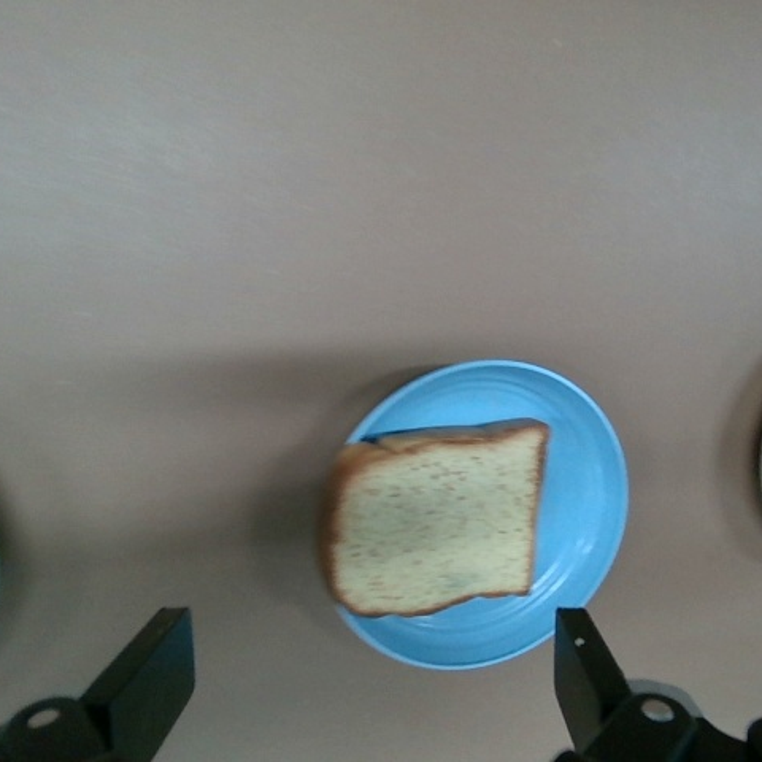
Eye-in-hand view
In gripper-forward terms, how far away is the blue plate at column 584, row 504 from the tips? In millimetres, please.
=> approx. 245 millimetres
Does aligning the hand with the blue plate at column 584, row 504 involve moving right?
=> yes
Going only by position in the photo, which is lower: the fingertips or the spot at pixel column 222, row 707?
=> the spot at pixel column 222, row 707
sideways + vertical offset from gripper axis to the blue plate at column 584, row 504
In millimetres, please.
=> right: 124 millimetres / down: 37 millimetres
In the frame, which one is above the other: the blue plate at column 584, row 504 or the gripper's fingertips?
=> the blue plate at column 584, row 504
